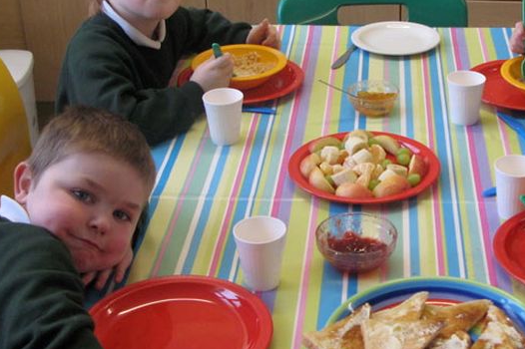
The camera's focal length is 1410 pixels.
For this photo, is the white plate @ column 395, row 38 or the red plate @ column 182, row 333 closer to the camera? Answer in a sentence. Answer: In the comparison between the white plate @ column 395, row 38 and the red plate @ column 182, row 333, the closer to the camera is the red plate.
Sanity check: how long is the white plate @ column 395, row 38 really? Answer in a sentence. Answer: At full length, the white plate @ column 395, row 38 measures close to 16 centimeters.
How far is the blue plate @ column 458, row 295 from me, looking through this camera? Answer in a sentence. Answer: The blue plate @ column 458, row 295 sits 173 centimeters from the camera.
